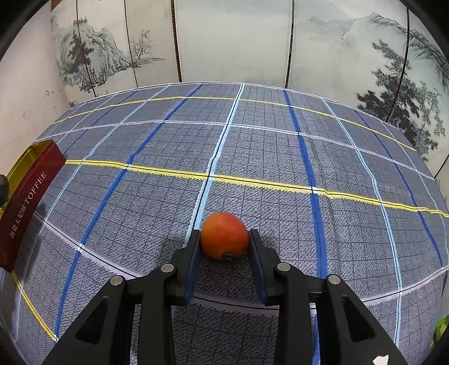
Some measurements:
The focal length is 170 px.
- Give your best guess for how wide the orange-red fruit is.
- 2.9 centimetres
- Camera distance of the orange-red fruit?
- 9.8 centimetres
